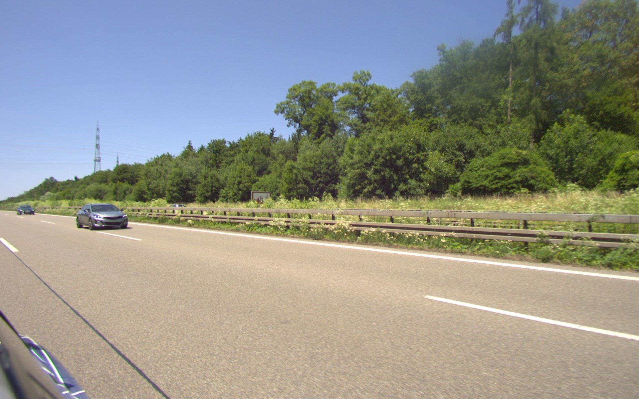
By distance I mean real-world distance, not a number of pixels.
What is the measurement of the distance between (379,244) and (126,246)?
28.9 ft

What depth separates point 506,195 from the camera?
34.5 m

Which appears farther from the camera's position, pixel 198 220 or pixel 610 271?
pixel 198 220

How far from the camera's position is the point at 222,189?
78970mm

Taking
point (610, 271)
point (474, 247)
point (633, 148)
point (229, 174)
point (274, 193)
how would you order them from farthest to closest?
point (229, 174), point (274, 193), point (633, 148), point (474, 247), point (610, 271)

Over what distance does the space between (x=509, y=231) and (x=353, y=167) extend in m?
37.6

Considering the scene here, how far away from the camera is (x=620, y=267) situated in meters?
6.92

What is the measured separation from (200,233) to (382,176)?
30.8 m

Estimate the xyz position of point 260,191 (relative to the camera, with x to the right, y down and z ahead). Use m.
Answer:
(-10.33, -1.38, 62.85)

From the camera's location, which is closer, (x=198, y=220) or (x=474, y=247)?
(x=474, y=247)

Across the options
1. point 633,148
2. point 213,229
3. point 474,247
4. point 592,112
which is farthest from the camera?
point 592,112

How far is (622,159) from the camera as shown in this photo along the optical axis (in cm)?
2842

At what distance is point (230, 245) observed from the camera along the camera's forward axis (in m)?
11.8

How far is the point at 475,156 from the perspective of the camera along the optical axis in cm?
4005

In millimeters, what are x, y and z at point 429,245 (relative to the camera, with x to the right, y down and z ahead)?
(3430, 1374, 9930)

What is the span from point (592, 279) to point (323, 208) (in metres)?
9.80

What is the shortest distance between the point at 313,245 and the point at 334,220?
9.58 feet

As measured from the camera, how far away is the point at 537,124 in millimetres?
45809

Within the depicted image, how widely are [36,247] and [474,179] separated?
3654 centimetres

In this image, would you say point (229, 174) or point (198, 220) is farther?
point (229, 174)

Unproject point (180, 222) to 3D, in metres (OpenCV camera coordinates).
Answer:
(-8.58, 1.51, 21.29)

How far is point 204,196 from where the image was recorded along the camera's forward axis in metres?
74.3

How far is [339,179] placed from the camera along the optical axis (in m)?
56.0
